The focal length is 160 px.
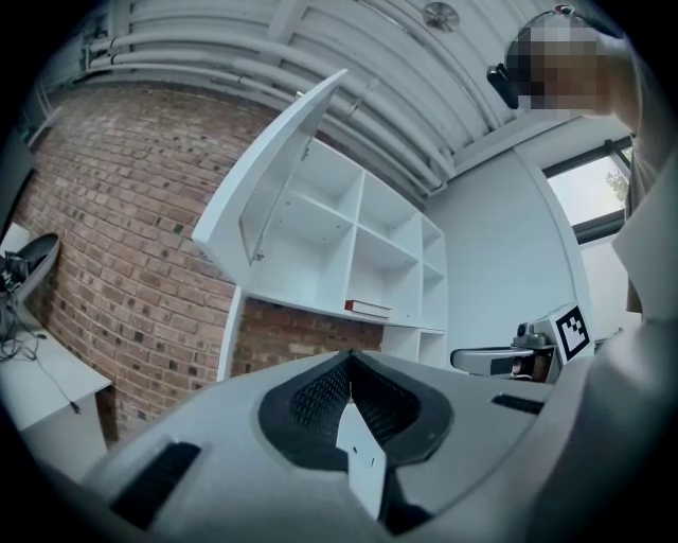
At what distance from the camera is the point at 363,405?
0.085m

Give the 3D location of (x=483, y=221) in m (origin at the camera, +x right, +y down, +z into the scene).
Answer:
(1.120, -0.400, 1.001)

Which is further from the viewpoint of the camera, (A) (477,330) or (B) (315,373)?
(A) (477,330)

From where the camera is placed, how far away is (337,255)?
59.8 centimetres

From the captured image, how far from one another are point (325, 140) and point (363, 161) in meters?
0.357

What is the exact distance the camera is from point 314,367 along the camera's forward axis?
8.4 centimetres

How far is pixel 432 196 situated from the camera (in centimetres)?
149.8

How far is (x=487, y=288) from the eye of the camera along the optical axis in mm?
881

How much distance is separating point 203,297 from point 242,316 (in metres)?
0.171

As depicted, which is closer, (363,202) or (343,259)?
(343,259)

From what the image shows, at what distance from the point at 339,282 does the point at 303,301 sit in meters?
0.155

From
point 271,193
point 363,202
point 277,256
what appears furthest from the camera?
point 363,202

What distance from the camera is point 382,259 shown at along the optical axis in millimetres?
800

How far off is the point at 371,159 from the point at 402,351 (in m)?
1.475

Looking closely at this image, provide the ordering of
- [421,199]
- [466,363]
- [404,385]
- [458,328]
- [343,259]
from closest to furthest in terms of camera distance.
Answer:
[404,385] → [466,363] → [343,259] → [458,328] → [421,199]

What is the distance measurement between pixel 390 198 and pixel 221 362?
94.0 cm

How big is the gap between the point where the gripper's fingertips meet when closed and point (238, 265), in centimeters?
20.1

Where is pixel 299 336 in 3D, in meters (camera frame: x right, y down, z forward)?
(-0.194, 0.293, 0.672)

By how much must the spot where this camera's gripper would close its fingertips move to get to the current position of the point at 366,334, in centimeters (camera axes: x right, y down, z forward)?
(12.2, 30.1, 74.4)

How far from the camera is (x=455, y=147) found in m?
1.148

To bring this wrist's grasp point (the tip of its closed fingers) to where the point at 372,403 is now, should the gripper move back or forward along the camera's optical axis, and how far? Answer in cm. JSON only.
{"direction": "back", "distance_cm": 3.2}

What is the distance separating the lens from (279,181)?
11.49 inches

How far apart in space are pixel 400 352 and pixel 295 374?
749 mm

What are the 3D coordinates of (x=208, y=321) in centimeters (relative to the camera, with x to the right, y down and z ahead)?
(-52.1, 19.6, 49.8)

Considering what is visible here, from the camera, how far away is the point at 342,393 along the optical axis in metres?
0.090

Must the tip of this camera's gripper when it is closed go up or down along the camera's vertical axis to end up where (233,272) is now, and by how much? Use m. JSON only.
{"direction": "up", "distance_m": 0.052}

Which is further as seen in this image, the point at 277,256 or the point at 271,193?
the point at 277,256
